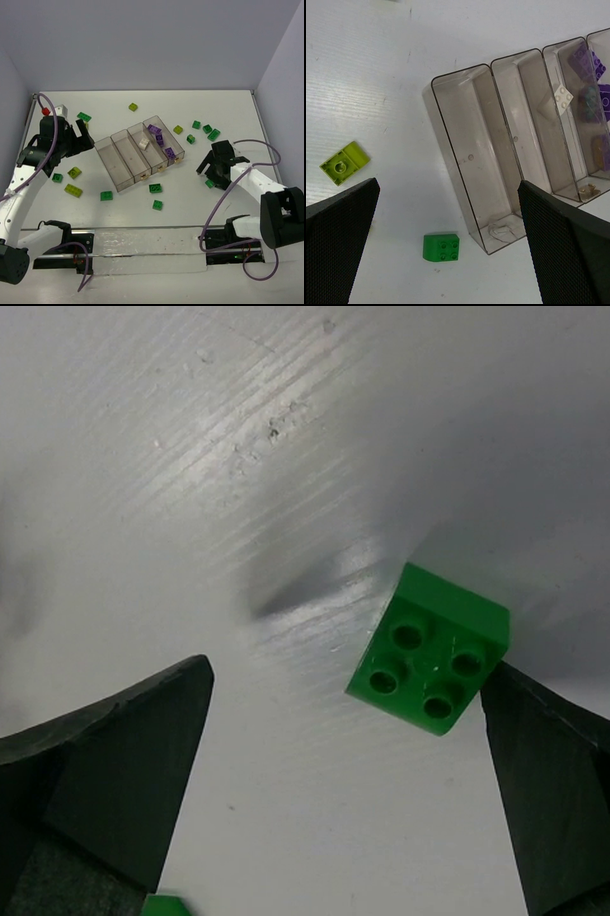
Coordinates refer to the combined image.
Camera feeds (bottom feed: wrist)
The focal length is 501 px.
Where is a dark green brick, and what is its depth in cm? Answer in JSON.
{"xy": [431, 651], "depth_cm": 13.2}
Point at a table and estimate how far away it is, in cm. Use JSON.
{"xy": [136, 458], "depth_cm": 14.2}
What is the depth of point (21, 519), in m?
0.163
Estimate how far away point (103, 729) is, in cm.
9.1
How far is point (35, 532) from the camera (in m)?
0.164
